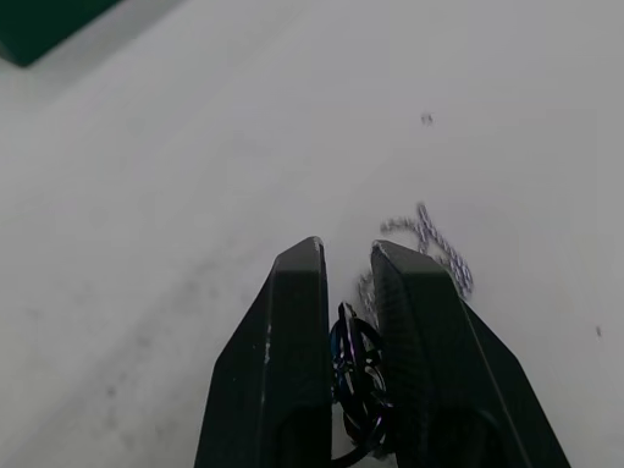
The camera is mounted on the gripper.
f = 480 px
Query: Is pixel (272,310) set back farther from the camera than pixel (598,342)?
Result: no
Query: Is pixel (519,406) set back farther from the camera than pixel (130,351)?
Result: no
Query: Is pixel (81,335) set back farther from the camera than pixel (529,402)?
Result: yes
Query: Is the separation between pixel (65,364) and the camera under 20 cm?
Result: yes
Query: Measure pixel (272,310) to pixel (529,402), straight line.
Result: 3.7 cm
Query: In the actual world, pixel (81,335) is how far from pixel (130,351)?
Result: 1.3 cm
